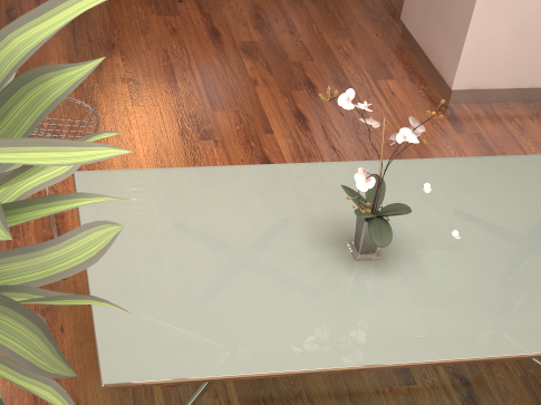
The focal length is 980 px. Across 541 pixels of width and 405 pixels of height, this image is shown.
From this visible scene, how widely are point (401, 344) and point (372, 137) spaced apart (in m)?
2.00

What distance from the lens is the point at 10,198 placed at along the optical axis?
1.30m

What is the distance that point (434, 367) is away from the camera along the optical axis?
3.49 metres

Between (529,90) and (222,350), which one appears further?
(529,90)

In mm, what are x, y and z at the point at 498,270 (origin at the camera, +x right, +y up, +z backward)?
(684, -207, -3066)

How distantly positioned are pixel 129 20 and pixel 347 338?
303 cm

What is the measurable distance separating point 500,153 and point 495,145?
7cm

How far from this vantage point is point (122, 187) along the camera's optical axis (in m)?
3.15

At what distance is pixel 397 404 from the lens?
10.9 feet

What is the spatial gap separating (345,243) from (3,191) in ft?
6.13

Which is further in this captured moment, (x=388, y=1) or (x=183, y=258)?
(x=388, y=1)

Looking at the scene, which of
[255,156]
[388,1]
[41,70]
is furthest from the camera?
[388,1]

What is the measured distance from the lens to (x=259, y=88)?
4863mm

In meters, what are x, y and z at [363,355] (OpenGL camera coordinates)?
(0.25, -0.41, -2.70)

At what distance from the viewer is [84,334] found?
3.38m

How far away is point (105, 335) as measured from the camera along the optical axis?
2.62 meters

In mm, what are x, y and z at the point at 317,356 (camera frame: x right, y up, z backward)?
(124, -414, -2670)

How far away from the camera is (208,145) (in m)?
4.41

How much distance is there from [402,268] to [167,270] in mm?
709

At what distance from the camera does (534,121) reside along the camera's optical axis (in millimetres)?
4928

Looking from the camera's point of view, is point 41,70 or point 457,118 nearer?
point 41,70

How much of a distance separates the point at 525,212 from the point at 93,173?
1.42 m

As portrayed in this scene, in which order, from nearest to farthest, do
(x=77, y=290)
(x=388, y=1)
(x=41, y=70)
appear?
(x=41, y=70) < (x=77, y=290) < (x=388, y=1)
